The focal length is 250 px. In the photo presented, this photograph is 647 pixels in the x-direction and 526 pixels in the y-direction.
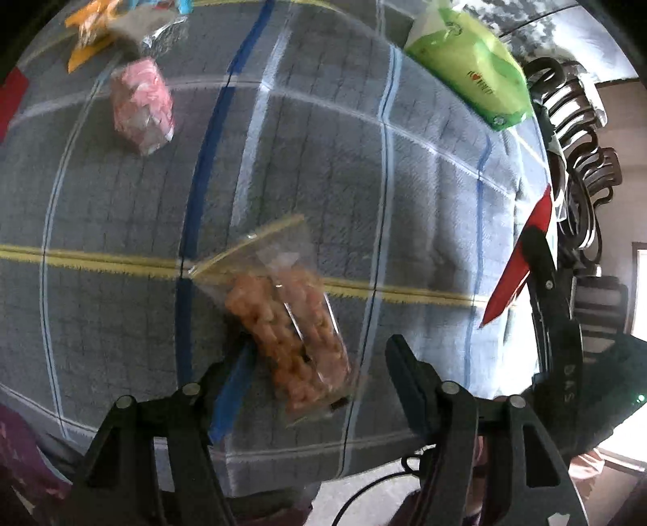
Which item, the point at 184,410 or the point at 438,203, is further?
the point at 438,203

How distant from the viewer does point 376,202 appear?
141mm

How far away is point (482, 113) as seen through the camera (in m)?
0.17

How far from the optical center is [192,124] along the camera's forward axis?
4.12 inches

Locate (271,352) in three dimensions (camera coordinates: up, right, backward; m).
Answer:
(-0.035, -0.023, -0.107)

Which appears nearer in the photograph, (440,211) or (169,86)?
(169,86)

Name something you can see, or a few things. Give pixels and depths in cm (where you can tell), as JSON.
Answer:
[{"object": "clear snack bag", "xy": [282, 320]}, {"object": "tablecloth", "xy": [324, 162], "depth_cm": 12.9}, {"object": "green pack", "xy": [469, 69]}]

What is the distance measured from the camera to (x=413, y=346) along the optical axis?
158 mm

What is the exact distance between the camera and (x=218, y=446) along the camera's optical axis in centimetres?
11.2

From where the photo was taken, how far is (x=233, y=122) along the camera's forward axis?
0.11 m

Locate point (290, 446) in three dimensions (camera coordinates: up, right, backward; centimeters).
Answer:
(-10.9, -2.0, -13.0)

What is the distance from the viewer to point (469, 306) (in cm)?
17.6

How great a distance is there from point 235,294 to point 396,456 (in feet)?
0.60

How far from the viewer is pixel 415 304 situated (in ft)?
0.51

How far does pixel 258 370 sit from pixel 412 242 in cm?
12.0

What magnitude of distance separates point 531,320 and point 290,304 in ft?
0.99

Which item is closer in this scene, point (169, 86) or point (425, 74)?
point (169, 86)

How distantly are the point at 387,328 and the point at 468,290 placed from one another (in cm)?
8.3
